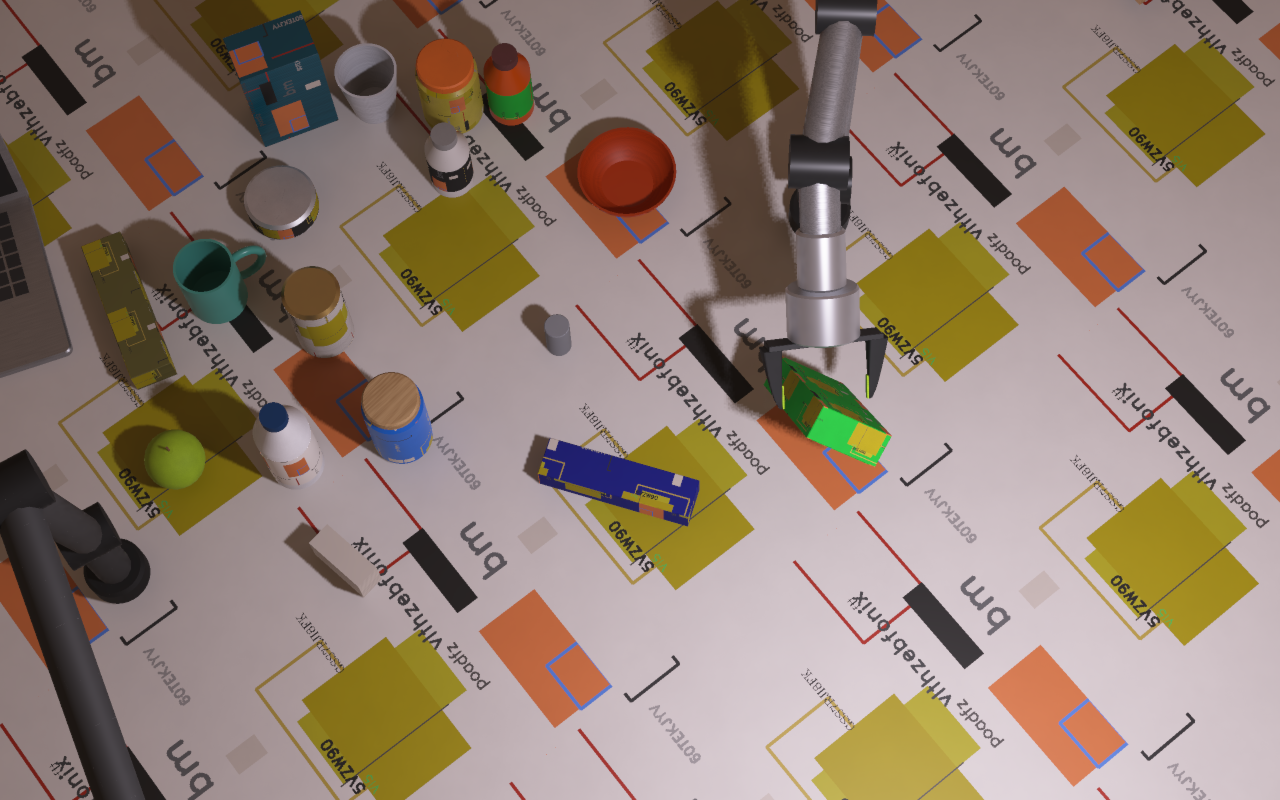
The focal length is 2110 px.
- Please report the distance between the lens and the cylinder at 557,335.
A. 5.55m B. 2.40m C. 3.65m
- B
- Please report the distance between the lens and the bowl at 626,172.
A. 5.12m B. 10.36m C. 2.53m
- C
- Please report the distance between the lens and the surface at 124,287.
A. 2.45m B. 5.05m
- A
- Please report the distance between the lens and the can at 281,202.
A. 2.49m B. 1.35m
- A
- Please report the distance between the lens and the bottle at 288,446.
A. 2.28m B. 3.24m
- A
